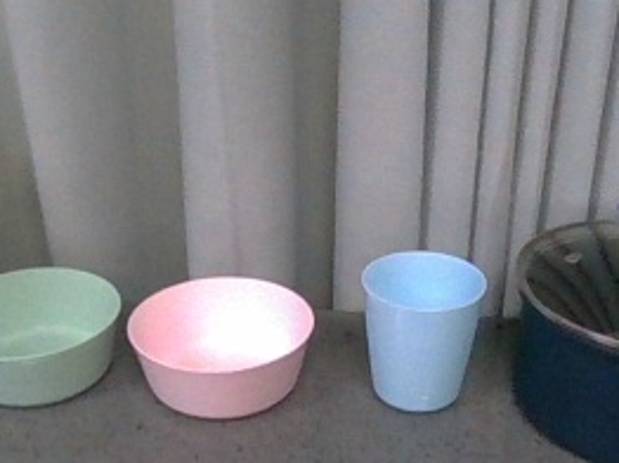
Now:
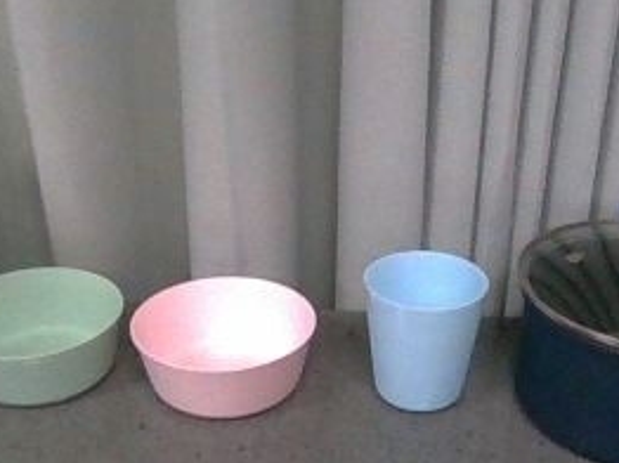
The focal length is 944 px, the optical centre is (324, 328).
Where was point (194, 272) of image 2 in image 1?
[192, 272]
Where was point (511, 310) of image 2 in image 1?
[509, 311]
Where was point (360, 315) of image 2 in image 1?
[358, 315]
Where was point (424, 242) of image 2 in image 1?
[421, 242]
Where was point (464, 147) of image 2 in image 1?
[462, 148]
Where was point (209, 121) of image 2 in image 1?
[206, 121]
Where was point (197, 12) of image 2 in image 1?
[194, 13]
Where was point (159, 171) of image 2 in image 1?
[156, 171]
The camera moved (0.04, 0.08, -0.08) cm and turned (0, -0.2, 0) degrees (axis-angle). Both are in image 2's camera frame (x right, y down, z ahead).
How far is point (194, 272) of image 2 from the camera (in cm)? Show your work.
Same point in image 1: (192, 272)
Lens distortion: small
Without the rotation = (192, 272) rotated by (0, 0.2, 0) degrees = (195, 272)
Shift in x = 195 - 194 = 1 px, too small to triangulate
Depth ≈ 70.2 cm
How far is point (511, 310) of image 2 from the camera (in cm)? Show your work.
Same point in image 1: (509, 311)
Lens distortion: small
Without the rotation = (509, 311) rotated by (0, 0.2, 0) degrees = (512, 311)
Shift in x = 512 - 511 = 1 px, too small to triangulate
Depth ≈ 68.5 cm
